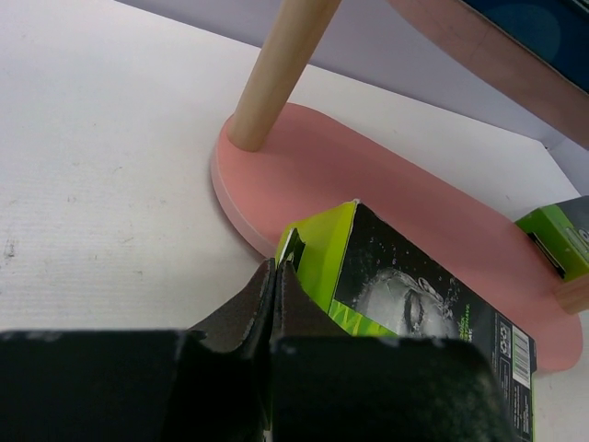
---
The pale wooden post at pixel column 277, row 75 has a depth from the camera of 226 millimetres.
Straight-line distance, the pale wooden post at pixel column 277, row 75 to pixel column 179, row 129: 112 millimetres.
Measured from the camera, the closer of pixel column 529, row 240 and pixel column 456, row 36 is pixel column 456, row 36.
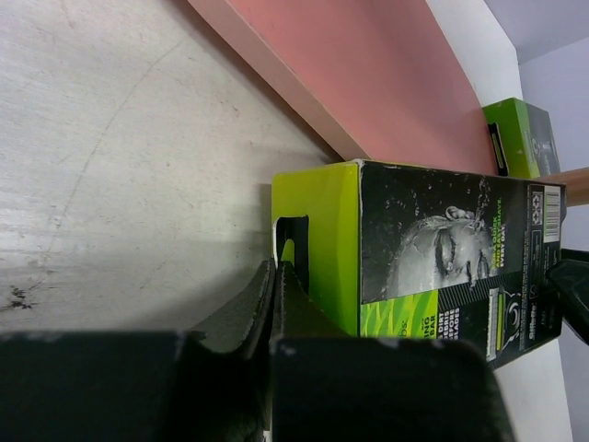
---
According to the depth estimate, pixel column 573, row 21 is 586 millimetres from the camera.
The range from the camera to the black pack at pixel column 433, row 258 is 134 millimetres.
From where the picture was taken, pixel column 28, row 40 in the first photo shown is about 279 millimetres away.
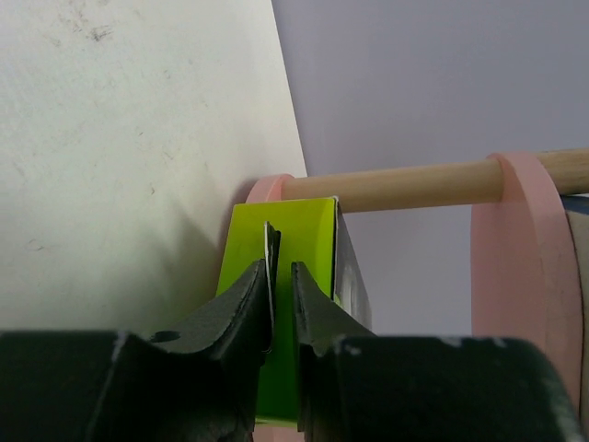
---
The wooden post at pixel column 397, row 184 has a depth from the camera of 249 millimetres.
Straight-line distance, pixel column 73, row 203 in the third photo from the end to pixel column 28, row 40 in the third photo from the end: 157 millimetres.
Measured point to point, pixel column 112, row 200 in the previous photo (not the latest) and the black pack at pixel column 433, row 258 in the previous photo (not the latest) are 118 millimetres apart.
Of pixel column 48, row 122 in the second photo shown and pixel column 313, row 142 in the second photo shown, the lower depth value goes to pixel column 48, row 122 in the second photo shown.
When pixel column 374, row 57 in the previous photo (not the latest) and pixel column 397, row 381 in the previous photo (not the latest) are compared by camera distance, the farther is pixel column 374, row 57 in the previous photo (not the latest).
